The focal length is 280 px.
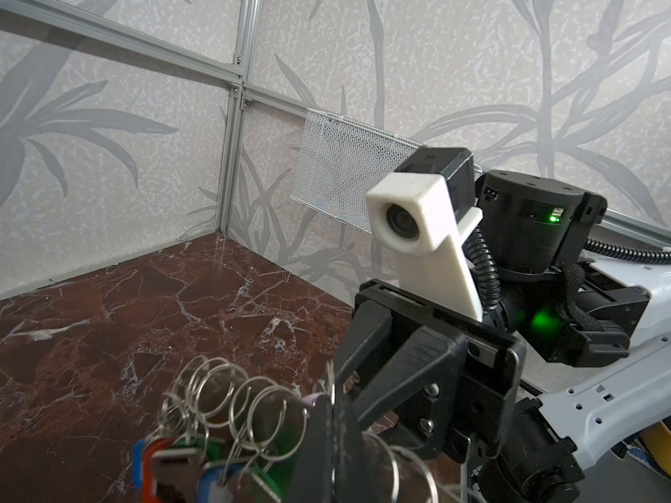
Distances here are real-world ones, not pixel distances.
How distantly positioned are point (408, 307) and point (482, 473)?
36.7 cm

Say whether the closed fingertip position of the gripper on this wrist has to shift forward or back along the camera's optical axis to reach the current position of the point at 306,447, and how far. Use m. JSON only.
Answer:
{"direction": "back", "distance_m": 0.023}

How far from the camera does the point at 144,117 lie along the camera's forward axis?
55.6 centimetres

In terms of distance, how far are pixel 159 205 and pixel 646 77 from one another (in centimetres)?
94.4

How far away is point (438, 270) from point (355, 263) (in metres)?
0.58

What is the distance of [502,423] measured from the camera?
14.3 cm

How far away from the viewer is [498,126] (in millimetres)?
542

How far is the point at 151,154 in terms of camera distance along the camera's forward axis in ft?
1.97

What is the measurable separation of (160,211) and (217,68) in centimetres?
33.3

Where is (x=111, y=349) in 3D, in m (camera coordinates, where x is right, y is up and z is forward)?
(-0.331, -0.135, 0.415)

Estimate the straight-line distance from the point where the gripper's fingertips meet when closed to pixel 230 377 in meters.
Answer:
0.05

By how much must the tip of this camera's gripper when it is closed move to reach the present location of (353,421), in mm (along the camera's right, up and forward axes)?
(6, 6, -15)

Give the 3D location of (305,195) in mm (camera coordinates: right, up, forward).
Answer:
(-70, 121, 655)

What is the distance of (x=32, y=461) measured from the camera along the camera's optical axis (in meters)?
0.29

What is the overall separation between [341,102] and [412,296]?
58.1 cm

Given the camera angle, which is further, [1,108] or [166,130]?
[166,130]

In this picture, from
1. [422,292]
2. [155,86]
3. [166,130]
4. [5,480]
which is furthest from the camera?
[166,130]

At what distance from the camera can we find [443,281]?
15.8cm

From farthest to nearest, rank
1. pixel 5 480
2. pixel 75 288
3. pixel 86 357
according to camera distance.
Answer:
1. pixel 75 288
2. pixel 86 357
3. pixel 5 480

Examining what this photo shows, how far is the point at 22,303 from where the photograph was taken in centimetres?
43.2

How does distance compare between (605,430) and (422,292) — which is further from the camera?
(605,430)

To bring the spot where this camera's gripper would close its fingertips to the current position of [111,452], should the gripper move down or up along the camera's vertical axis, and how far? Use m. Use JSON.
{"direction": "down", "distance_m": 0.160}

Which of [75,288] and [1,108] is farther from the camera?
[75,288]

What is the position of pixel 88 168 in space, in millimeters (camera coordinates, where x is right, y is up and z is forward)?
(-446, 140, 507)

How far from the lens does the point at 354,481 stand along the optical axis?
6.2 centimetres

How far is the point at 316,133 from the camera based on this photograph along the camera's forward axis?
0.63 m

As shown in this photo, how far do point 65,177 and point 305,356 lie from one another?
50.8 cm
